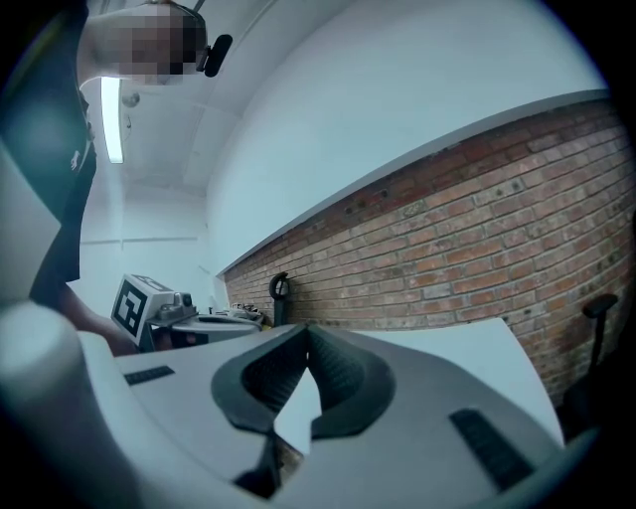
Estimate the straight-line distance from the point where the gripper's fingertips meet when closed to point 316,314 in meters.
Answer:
0.873

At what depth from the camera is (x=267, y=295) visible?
1.276 metres

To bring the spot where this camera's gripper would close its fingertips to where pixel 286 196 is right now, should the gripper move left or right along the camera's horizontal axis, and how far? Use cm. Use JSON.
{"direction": "left", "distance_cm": 16.7}

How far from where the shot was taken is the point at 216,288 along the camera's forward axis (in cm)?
199.9

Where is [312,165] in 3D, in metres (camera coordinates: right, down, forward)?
(-0.022, -0.439, 0.687)

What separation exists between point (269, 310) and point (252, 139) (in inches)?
60.81

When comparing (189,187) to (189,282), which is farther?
(189,187)

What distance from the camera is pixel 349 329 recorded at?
0.764 meters

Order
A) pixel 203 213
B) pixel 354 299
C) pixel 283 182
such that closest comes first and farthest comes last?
pixel 354 299 → pixel 283 182 → pixel 203 213

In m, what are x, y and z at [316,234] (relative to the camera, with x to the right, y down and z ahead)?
(-0.003, -0.115, 0.880)

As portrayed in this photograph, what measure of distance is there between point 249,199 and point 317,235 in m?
0.676

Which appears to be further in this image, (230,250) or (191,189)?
(191,189)

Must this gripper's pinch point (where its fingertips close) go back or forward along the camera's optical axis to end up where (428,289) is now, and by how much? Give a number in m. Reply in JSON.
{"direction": "forward", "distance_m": 0.409}

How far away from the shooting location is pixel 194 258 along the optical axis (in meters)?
1.887

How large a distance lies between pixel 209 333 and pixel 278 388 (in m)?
0.118

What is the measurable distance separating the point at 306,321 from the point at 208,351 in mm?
1007

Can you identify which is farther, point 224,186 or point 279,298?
point 224,186

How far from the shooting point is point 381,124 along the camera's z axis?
45.4cm

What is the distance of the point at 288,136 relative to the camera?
79.0cm

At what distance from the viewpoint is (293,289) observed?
104.5 cm

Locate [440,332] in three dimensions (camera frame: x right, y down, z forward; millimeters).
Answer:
(483, 309, 448)

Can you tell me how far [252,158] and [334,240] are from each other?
995 mm

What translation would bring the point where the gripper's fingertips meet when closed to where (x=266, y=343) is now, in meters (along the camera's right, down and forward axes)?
(-0.022, -0.001, -0.030)

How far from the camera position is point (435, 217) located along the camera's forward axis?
19.16 inches

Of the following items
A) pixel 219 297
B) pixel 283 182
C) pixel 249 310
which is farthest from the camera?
pixel 219 297

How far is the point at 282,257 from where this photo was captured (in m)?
1.105

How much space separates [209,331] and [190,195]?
9.773 ft
